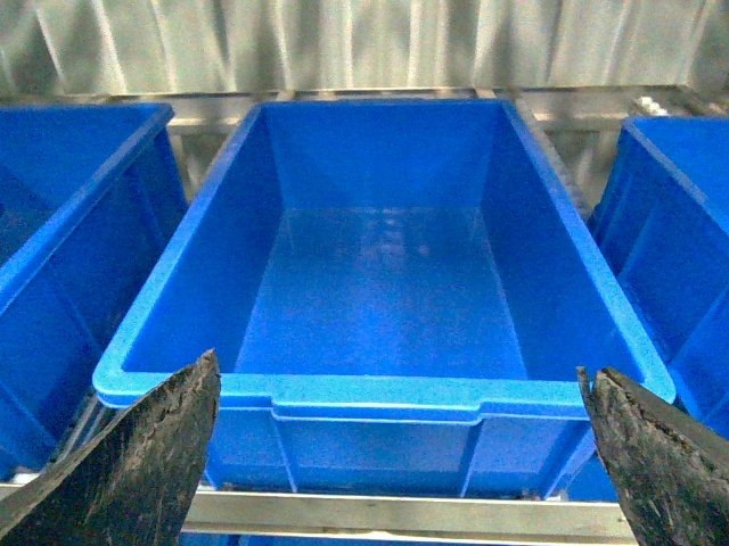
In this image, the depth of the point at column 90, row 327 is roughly 46.3 centimetres.
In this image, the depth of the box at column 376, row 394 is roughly 26.3 centimetres.
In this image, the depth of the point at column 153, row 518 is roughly 7.8 centimetres.
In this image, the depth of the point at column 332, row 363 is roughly 50.5 centimetres.
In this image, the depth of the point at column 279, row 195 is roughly 71.6 centimetres.
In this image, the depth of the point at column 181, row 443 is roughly 8.5 centimetres.
